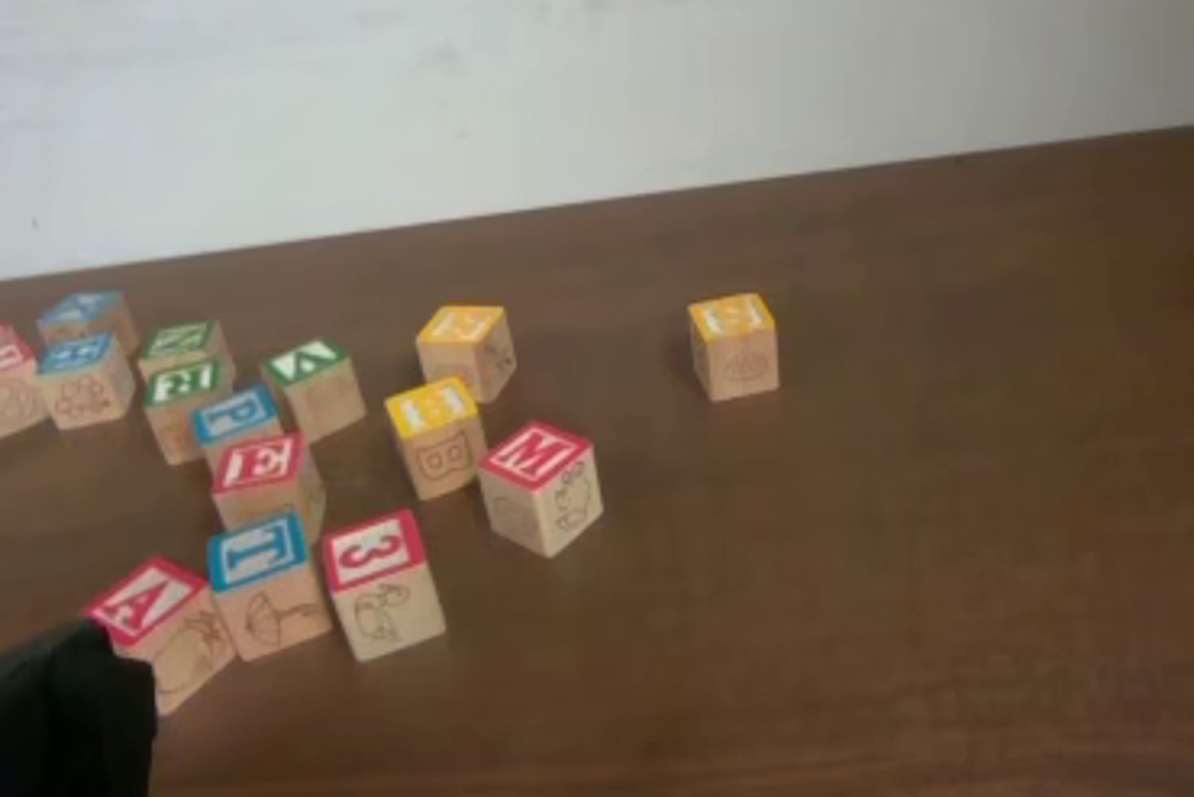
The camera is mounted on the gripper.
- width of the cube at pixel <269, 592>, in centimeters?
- I'd put it at 3.0 cm.
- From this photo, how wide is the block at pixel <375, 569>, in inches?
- 1.1 in or so.
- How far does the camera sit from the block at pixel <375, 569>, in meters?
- Close to 0.326 m.
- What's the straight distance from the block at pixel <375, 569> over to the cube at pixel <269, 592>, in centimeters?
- Around 3.5 cm.
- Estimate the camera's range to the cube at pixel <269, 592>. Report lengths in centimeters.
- The camera is 32.8 cm from the cube at pixel <269, 592>.
